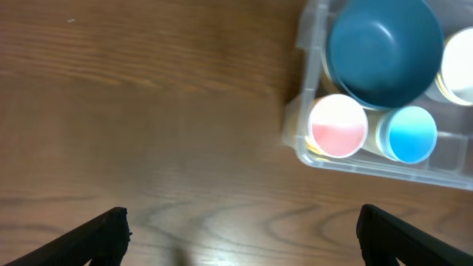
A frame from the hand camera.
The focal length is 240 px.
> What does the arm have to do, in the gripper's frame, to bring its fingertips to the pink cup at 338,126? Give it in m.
right 0.123, down 0.050, forward 0.197
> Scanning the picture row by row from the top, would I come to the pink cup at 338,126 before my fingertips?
yes
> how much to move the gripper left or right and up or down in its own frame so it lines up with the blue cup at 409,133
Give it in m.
right 0.234, down 0.071
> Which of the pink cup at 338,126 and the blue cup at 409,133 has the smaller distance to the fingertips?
pink cup
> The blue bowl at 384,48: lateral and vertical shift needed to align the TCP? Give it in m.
right 0.238, up 0.026
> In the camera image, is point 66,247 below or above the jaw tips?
below
